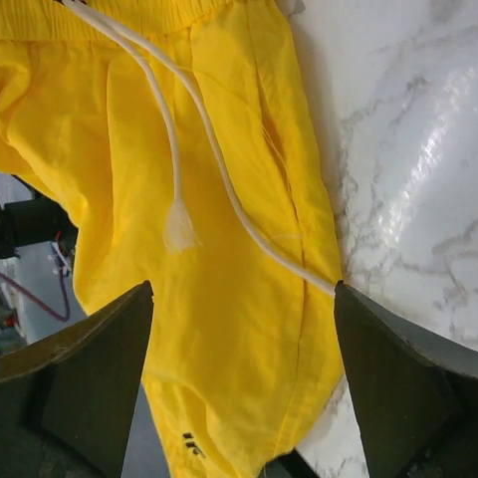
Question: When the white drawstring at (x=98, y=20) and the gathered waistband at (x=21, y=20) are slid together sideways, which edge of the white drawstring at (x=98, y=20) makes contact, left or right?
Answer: left

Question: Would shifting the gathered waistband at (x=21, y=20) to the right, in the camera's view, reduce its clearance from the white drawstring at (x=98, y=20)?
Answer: yes

